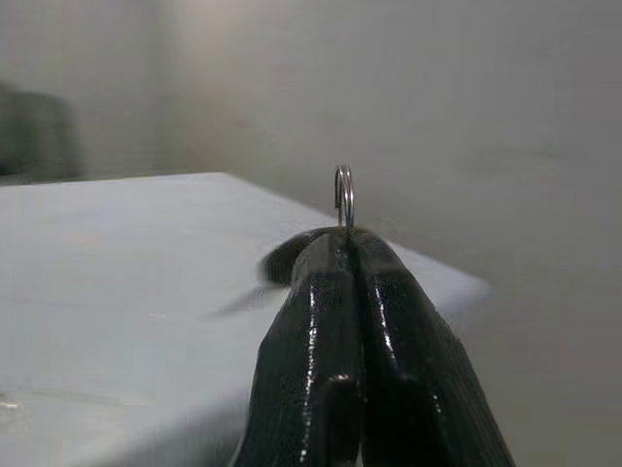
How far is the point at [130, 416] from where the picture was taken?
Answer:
28.1 centimeters
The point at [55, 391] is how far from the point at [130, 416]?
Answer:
6.6 centimeters
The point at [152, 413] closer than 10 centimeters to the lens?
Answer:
no
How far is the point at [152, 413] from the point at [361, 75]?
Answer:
69.8 centimeters
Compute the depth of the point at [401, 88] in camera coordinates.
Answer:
75.0 centimeters
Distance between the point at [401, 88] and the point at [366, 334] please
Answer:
76.2 centimeters
